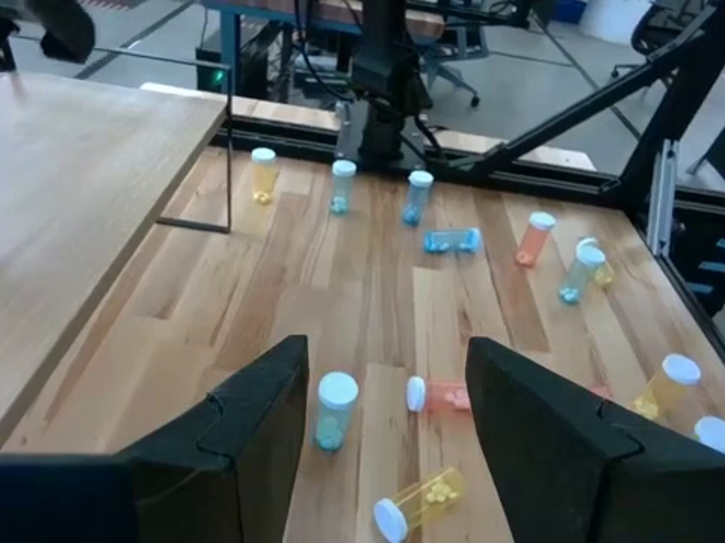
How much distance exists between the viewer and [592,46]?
15.515 ft

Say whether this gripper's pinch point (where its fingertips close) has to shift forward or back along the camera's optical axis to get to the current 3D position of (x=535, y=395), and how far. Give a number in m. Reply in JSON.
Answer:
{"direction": "back", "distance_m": 0.032}

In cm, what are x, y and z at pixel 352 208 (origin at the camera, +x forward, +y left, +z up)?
(60.9, 1.2, 7.8)

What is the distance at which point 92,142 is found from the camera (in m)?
0.359

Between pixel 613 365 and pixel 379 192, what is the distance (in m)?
0.345

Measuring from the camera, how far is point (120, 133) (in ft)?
1.230

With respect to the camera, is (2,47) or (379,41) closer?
(2,47)

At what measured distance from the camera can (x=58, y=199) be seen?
300mm

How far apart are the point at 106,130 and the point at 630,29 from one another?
5.509 m

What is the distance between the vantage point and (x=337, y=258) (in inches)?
20.84

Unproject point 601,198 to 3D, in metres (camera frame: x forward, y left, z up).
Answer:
(0.702, -0.341, 0.104)

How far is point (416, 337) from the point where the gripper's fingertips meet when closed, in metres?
0.355

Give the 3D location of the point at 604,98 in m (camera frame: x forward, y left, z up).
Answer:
(0.615, -0.303, 0.216)

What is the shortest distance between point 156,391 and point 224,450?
13.82 inches

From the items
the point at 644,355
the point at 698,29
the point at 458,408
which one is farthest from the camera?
the point at 698,29

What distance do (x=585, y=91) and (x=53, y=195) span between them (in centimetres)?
421.0

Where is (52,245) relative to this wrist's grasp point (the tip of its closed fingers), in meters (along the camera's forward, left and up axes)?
(0.159, 0.182, 0.035)

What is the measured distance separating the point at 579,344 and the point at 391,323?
0.615ft

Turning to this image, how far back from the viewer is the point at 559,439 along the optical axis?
7.0 cm

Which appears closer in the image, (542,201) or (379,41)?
(379,41)

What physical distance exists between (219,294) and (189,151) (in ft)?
0.482

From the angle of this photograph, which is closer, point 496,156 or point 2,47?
point 2,47

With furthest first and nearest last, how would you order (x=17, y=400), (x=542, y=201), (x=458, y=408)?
(x=542, y=201), (x=458, y=408), (x=17, y=400)

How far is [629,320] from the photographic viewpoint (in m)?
0.524

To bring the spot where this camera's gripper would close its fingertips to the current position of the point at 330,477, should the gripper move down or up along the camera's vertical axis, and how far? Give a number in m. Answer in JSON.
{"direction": "down", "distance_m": 0.125}

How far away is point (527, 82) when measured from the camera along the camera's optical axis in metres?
3.795

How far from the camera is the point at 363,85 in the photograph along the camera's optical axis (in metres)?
0.631
